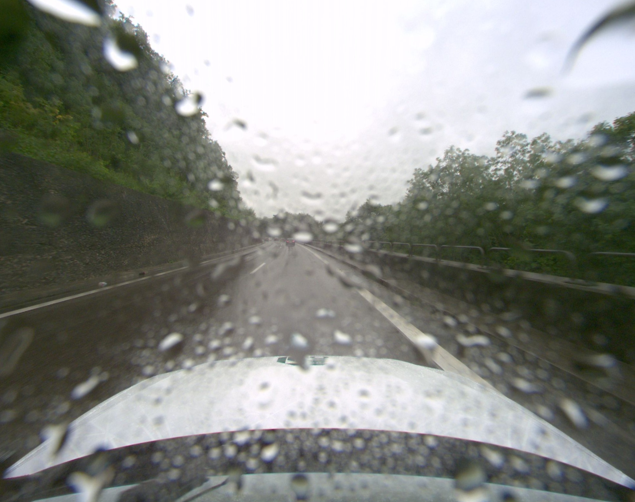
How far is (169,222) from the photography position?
1971 cm

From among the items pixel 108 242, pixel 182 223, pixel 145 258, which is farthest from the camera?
pixel 182 223

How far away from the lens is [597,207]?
13.8 meters

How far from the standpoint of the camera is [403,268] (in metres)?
10.4

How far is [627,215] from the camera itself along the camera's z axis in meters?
12.7

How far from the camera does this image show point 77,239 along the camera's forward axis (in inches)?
423

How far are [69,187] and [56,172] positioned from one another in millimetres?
659

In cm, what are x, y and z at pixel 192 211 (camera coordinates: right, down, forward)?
(-1023, -315, 2480)

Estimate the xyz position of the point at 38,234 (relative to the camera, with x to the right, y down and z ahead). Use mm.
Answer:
(-8564, -513, 9111)

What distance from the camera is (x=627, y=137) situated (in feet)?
48.1

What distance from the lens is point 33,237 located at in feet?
29.2

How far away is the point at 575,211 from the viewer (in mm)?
15480

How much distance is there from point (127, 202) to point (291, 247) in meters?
46.0

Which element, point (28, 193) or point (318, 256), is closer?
point (28, 193)

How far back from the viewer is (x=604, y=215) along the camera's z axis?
14.2 metres

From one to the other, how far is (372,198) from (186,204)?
149ft

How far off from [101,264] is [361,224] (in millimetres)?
53154

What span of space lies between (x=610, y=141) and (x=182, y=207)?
983 inches

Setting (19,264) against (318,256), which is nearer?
(19,264)

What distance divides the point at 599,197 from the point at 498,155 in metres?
11.5

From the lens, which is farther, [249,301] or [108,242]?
[108,242]

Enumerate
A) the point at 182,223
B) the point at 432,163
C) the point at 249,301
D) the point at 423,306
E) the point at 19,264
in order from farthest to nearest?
the point at 432,163 > the point at 182,223 > the point at 19,264 > the point at 249,301 > the point at 423,306

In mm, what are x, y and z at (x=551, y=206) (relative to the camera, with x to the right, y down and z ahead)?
(14066, -2728, 19915)
